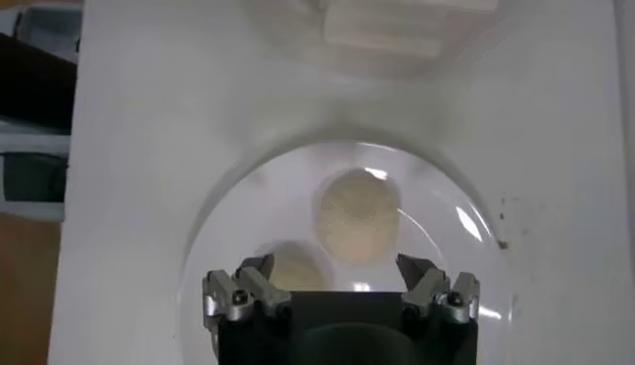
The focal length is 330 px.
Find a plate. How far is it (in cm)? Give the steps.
Position in the image: (261, 219)
Edge pixels: (190, 252), (500, 252)
Size in the image = 500 - 190 = 310 px
Physical size ≈ 30.4 cm
Depth = focal length × physical size / size in the image = 330 × 30.4 / 310 = 32.4 cm
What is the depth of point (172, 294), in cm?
31.5
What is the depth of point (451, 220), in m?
0.329
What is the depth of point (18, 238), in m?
0.998
